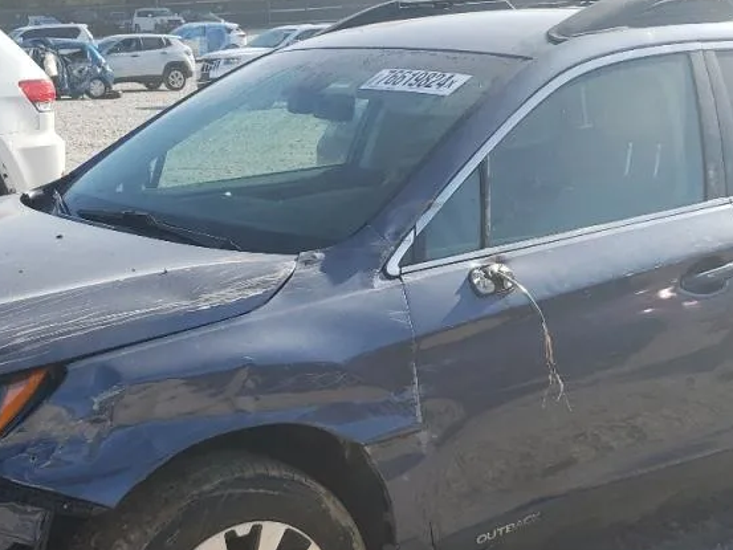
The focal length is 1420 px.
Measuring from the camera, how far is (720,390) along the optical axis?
4.11 m

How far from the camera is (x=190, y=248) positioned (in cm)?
363

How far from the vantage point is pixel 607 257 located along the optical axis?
3.87 meters

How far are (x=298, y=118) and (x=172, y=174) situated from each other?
0.42 m

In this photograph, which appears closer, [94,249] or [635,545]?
[94,249]

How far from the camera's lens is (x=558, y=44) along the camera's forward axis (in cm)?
410

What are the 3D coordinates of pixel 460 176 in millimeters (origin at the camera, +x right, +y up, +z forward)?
(243, 250, 3686)

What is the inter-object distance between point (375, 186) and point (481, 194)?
0.28 metres

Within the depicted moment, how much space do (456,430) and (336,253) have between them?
0.53 meters

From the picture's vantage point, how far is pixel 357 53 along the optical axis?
4.47 m

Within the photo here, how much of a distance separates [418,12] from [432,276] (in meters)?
1.71

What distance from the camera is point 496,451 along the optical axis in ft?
11.8

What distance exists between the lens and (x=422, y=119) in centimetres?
392

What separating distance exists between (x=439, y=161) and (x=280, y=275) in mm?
580

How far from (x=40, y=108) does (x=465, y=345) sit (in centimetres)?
614

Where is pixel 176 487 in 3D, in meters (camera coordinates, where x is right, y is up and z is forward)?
(-0.41, -0.46, 3.05)

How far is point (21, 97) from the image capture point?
8972 mm

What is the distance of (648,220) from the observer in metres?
4.04

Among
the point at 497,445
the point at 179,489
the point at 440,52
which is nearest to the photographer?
the point at 179,489

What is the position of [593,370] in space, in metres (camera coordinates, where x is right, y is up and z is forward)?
(0.61, -0.25, 3.78)

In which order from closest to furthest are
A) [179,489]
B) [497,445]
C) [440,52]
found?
1. [179,489]
2. [497,445]
3. [440,52]

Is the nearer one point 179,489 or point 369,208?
point 179,489

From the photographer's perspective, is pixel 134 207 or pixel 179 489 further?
pixel 134 207
